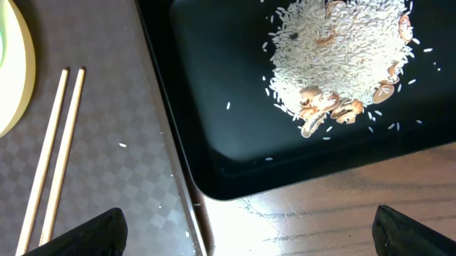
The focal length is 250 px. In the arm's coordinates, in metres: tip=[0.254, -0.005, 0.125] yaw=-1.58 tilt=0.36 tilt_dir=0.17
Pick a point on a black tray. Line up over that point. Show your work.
Black tray: at (210, 73)
Where the gripper would land: (255, 165)
Error right in the picture ≈ -0.042 m
Error up in the picture ≈ 0.084 m
Picture right, in the arm's axes = (cos(yaw), sin(yaw)) = (cos(-1.58), sin(-1.58)) = (-0.009, -1.000)
Picture up, in the arm's axes = (-sin(yaw), cos(yaw)) = (1.000, -0.009)
Move = error right · picture right + error up · picture up = -0.042 · (-0.009, -1.000) + 0.084 · (1.000, -0.009) = (0.084, 0.041) m
Target = tip + move = (0.254, -0.005) + (0.084, 0.041) = (0.338, 0.036) m
Distance to move = √(0.084² + 0.041²) = 0.093 m
Lined up before moving (within 0.02 m)? 0.093 ≥ 0.02, so no
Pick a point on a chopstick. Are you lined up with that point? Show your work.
Chopstick: at (38, 181)
Where the gripper would land: (255, 165)
Error right in the picture ≈ -0.218 m
Error up in the picture ≈ -0.021 m
Picture right, in the arm's axes = (cos(yaw), sin(yaw)) = (cos(-1.58), sin(-1.58)) = (-0.009, -1.000)
Picture up, in the arm's axes = (-sin(yaw), cos(yaw)) = (1.000, -0.009)
Move = error right · picture right + error up · picture up = -0.218 · (-0.009, -1.000) + (-0.021) · (1.000, -0.009) = (-0.019, 0.218) m
Target = tip + move = (0.254, -0.005) + (-0.019, 0.218) = (0.235, 0.213) m
Distance to move = √((-0.019)² + 0.218²) = 0.219 m
Lined up (within 0.02 m)? 0.219 ≥ 0.02, so no
